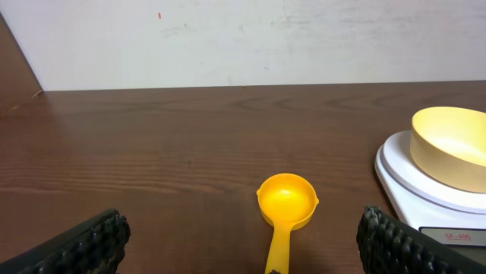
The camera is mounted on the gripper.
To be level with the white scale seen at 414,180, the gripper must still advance 154 mm.
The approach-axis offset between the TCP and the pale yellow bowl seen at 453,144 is 205 mm.
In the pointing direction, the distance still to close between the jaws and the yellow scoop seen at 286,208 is 148 mm.
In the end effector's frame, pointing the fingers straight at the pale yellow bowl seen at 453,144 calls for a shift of 265 mm right and 73 mm down.
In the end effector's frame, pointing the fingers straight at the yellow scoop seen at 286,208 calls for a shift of 47 mm right and 125 mm down.
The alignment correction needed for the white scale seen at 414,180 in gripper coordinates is 189 mm right and 91 mm down.
